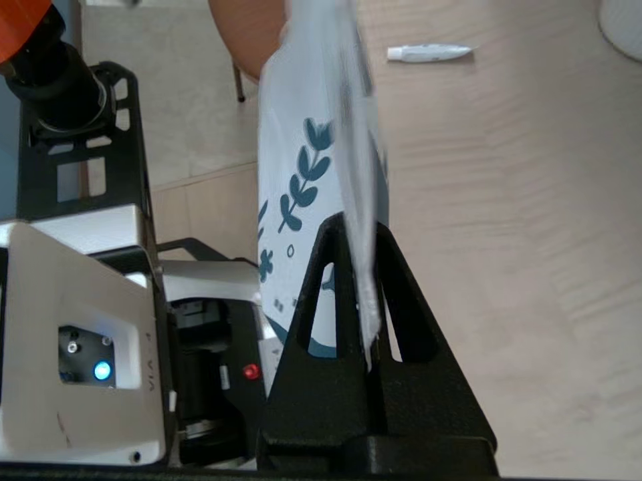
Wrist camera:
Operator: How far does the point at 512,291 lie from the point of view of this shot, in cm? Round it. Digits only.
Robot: 29
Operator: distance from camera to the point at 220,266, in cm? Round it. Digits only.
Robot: 87
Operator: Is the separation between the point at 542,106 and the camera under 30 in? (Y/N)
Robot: Y.
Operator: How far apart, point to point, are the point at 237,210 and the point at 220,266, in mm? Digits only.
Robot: 362
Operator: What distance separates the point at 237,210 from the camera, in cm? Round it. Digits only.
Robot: 120
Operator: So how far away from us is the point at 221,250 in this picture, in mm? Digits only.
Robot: 1164
